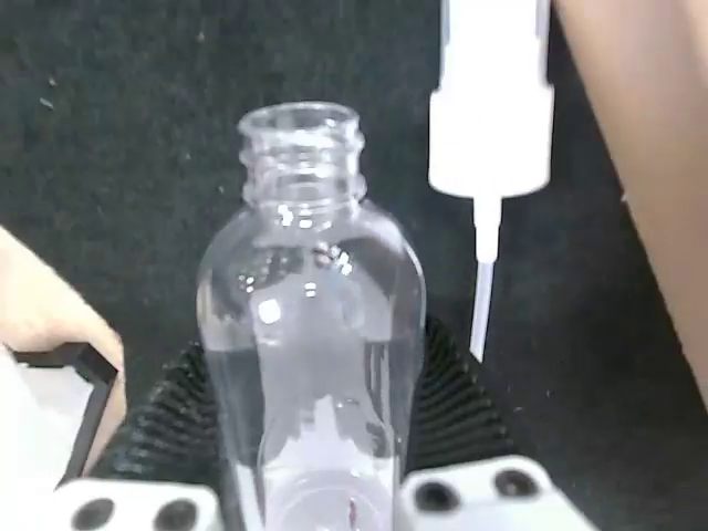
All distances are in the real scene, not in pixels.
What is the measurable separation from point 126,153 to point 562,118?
0.10m

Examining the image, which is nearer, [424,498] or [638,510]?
[424,498]

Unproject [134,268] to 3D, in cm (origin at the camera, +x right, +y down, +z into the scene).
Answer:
(-5.4, 0.2, 12.8)

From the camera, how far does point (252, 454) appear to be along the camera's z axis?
10.9 cm

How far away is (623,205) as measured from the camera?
11.6cm

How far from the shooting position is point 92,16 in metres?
0.10

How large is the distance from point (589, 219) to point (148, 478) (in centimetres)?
10.5

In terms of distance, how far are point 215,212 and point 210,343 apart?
31 millimetres

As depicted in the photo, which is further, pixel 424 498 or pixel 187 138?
pixel 187 138

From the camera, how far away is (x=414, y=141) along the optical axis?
108mm

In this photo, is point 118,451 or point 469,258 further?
point 469,258

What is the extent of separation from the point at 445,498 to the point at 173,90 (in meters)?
0.09

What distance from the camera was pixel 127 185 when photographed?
4.62 inches

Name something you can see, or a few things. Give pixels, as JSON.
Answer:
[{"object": "clear bottle", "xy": [311, 267]}]

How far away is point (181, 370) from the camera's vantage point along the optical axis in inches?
4.21

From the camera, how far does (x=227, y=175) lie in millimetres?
115

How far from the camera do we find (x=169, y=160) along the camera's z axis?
11.4cm

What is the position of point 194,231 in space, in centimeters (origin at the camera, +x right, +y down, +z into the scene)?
(-3.7, -0.7, 12.2)
